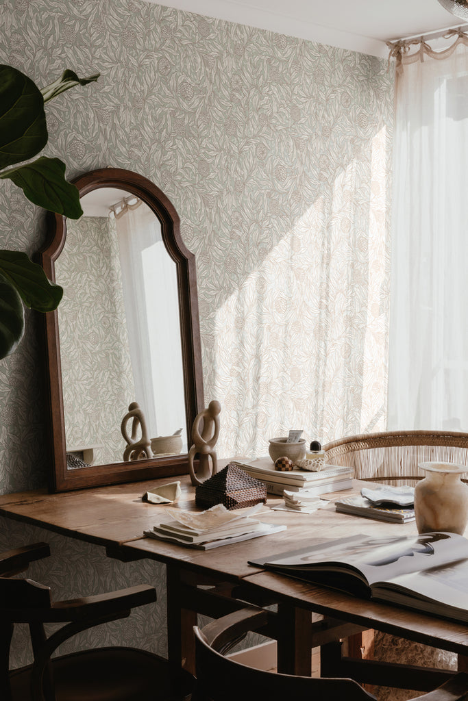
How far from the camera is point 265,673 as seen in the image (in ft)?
3.48

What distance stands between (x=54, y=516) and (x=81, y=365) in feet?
1.85

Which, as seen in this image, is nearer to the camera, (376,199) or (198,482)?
(198,482)

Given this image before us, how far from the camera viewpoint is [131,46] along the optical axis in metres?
2.60

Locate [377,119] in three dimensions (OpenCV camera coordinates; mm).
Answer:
(657, -1056, 3443)

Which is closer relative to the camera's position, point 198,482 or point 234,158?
point 198,482

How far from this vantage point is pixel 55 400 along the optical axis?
7.62ft

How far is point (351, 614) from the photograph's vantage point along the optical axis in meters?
1.30

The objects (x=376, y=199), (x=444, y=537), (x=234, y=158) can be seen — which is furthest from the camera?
(x=376, y=199)

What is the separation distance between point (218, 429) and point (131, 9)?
4.82ft

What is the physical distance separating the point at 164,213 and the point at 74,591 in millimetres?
1320

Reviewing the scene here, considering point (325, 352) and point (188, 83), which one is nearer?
point (188, 83)

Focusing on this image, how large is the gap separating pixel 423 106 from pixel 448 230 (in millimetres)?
570

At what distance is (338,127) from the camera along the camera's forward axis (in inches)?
129

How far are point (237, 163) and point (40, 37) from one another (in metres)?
0.87

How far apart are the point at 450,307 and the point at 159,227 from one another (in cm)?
144

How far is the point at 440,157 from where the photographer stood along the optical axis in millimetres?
3367

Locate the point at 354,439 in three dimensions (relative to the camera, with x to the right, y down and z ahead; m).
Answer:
(0.46, 0.34, 2.85)

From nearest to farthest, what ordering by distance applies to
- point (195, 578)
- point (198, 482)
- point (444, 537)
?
point (444, 537) < point (195, 578) < point (198, 482)

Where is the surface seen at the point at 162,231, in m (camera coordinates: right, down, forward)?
(-0.25, -0.42, 2.66)

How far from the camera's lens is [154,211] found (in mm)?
2639

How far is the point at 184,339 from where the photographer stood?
2.70 metres

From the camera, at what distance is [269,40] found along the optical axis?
119 inches
